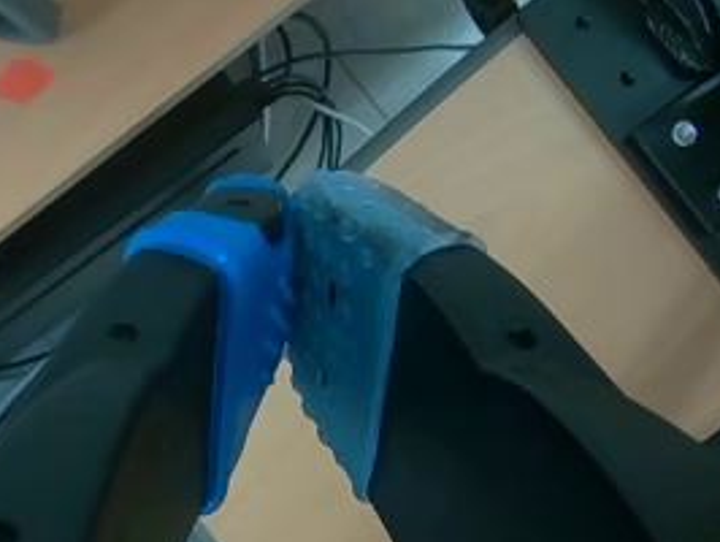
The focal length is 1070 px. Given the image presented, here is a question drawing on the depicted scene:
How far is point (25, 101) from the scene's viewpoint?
18.43 inches

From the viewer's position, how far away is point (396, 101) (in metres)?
1.112

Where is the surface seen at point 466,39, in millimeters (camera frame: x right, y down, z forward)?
(108, -241, 1117)

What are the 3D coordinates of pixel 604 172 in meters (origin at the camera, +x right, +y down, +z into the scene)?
(0.102, -0.043, 0.472)

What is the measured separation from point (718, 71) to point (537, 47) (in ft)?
0.235

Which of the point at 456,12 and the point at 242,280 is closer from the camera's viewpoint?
the point at 242,280

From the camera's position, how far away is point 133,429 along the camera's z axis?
8.0 cm

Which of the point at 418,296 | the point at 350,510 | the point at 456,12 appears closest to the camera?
the point at 418,296

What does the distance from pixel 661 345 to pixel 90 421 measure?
42.3 cm

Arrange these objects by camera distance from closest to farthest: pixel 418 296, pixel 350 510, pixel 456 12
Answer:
pixel 418 296
pixel 350 510
pixel 456 12

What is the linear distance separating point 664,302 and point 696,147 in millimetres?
67

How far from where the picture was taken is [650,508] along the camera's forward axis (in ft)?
0.248

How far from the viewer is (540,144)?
469mm

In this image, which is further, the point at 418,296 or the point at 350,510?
the point at 350,510

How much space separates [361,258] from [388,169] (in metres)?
0.354

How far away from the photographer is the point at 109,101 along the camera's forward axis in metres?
0.471

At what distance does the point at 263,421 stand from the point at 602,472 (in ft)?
1.279

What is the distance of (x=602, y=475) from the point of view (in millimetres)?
78

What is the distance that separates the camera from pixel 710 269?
0.476 m

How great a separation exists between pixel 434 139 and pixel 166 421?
0.386m

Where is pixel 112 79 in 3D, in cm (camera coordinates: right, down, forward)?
(-11.3, -8.7, 47.0)

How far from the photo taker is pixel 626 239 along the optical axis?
0.473m
